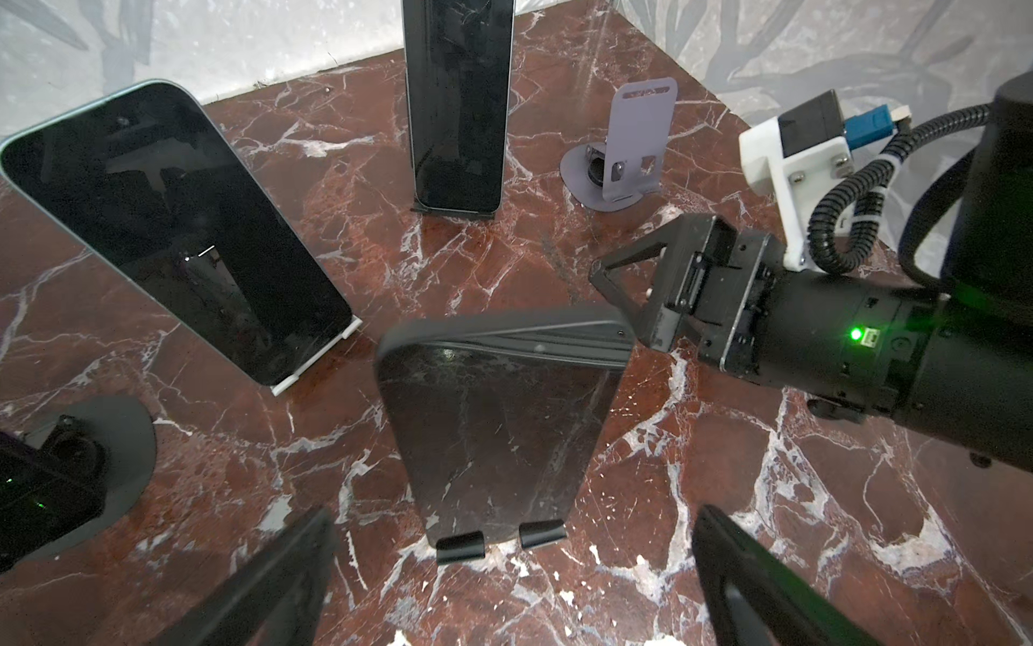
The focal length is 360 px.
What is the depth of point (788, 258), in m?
0.179
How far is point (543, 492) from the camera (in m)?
0.165
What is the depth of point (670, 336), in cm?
18.8
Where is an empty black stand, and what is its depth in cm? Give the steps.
Location: (498, 436)
Edges: (397, 446), (605, 422)
Span in pixels = √((605 - 397)² + (446 - 422)²) = 209 px
Actual span ≈ 7.0 cm
Depth = focal length × actual span / span in pixels = 360 × 7.0 / 209 = 12.1 cm
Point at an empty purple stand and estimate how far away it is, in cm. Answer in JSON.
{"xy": [631, 151], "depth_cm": 30.5}
